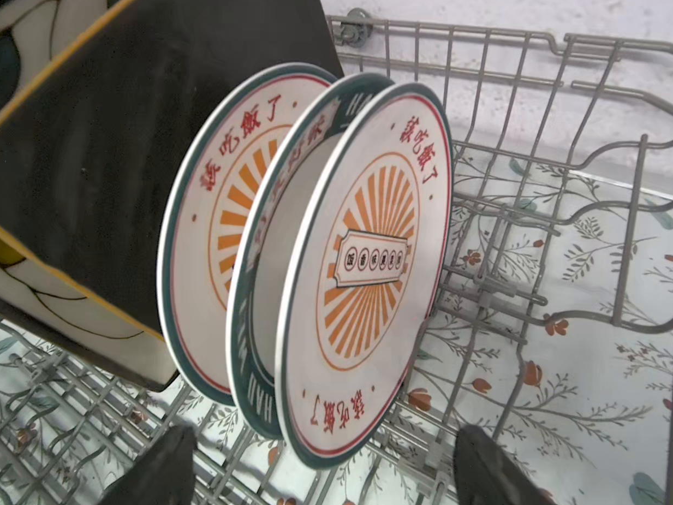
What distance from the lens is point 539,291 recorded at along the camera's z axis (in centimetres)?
27.7

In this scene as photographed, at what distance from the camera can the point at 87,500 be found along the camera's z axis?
0.246 m

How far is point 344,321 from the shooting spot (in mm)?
176

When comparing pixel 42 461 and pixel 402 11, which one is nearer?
pixel 42 461

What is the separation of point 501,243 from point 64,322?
29.5 cm

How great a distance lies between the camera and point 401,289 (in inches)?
8.59

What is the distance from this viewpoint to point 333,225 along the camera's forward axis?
148mm

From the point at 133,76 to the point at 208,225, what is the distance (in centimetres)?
6.4

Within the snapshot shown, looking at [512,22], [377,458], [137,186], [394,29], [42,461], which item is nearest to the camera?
[137,186]

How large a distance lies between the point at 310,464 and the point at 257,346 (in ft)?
0.169

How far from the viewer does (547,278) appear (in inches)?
11.06

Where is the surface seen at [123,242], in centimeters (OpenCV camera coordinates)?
(-9.3, -0.4, 15.7)

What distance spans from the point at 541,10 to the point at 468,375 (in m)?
0.274

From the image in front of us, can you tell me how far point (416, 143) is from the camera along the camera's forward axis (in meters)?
0.183

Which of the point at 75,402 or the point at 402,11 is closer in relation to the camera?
the point at 75,402

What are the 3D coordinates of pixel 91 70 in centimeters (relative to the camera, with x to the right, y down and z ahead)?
(-9.1, -6.4, 13.2)

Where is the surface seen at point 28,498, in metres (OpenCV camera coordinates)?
(-0.213, 0.158, 0.252)

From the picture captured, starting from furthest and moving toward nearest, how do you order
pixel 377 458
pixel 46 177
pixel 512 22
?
pixel 512 22, pixel 377 458, pixel 46 177

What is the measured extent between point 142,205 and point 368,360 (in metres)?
0.135

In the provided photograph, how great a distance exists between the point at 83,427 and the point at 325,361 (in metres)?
0.222

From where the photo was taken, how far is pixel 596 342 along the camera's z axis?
255mm

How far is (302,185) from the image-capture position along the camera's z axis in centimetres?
15.4

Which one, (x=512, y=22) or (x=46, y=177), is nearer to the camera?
(x=46, y=177)
